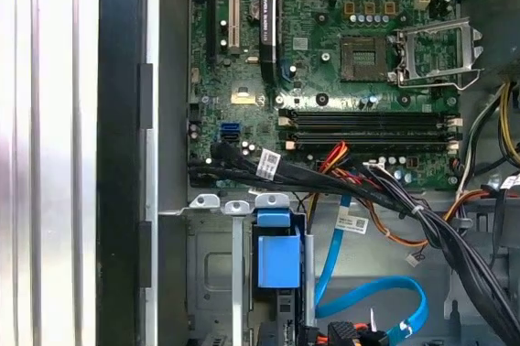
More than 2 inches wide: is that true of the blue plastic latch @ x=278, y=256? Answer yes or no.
No.
